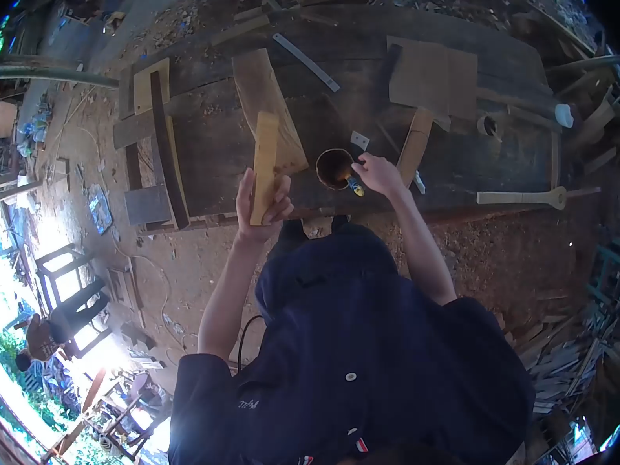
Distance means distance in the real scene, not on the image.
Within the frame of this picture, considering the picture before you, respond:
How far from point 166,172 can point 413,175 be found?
876mm

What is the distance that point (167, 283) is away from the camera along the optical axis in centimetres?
173.9

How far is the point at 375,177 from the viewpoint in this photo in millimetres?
521

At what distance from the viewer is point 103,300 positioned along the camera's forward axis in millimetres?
1874

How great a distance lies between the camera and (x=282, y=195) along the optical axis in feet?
1.398

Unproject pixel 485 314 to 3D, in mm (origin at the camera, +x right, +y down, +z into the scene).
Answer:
(274, 124, 286)

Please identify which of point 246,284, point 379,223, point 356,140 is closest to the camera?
point 246,284

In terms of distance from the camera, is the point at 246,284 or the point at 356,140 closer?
the point at 246,284

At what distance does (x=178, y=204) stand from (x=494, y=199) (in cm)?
131.3

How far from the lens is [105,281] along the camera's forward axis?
180.9 centimetres

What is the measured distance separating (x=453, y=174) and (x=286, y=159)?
23.27 inches

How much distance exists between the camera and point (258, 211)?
43.0 cm

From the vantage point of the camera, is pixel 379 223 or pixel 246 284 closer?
pixel 246 284

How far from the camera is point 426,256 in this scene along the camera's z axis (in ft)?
1.413

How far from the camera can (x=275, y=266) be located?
59.6 centimetres

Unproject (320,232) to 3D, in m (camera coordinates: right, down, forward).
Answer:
(0.067, -0.002, 1.508)

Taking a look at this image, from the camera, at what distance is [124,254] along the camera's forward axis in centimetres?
171.1

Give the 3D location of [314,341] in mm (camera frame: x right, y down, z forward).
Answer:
(6, 141, 291)

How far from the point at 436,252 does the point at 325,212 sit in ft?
1.543

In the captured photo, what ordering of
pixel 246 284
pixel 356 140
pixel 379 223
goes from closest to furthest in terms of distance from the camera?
1. pixel 246 284
2. pixel 356 140
3. pixel 379 223

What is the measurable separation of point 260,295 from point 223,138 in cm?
54.8

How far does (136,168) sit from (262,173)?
0.879 m
